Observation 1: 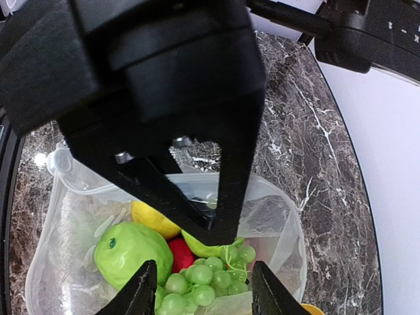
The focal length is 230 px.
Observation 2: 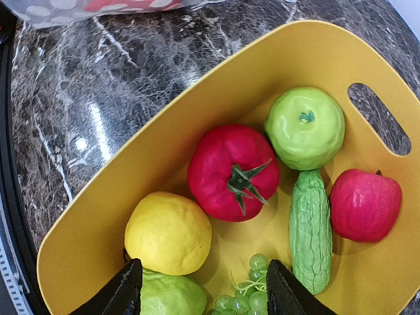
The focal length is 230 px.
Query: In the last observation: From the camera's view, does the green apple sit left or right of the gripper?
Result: right
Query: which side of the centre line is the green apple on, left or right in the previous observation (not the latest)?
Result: left
